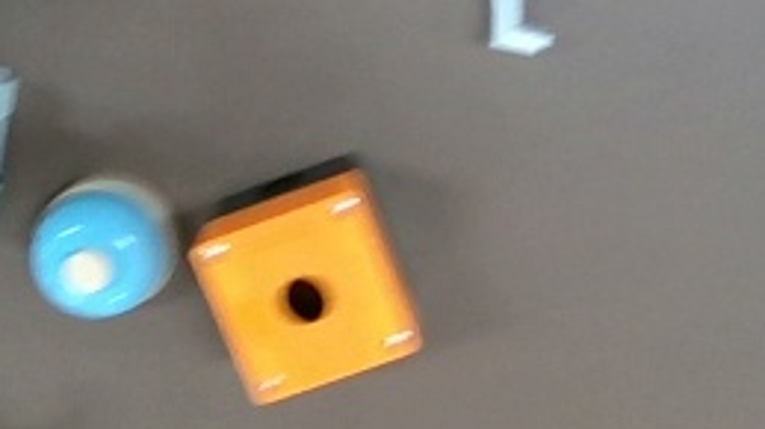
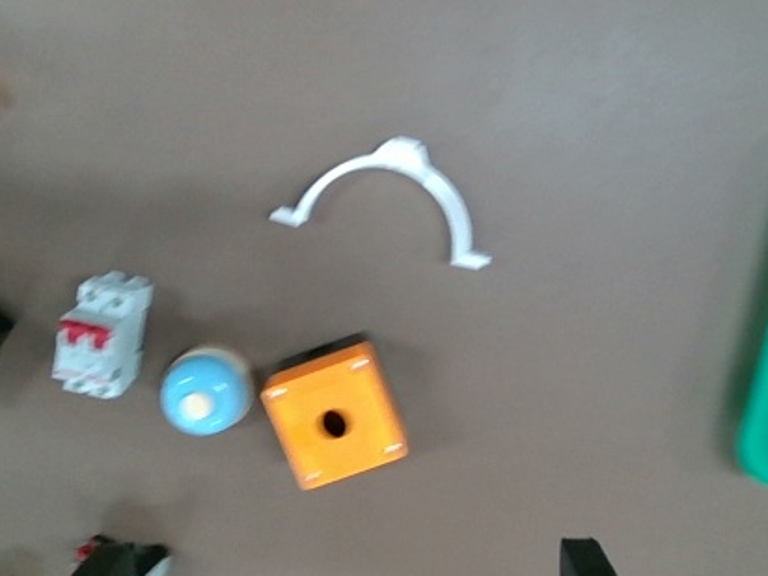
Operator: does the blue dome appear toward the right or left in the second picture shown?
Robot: Left.
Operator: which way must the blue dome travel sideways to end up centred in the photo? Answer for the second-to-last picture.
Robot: Right.
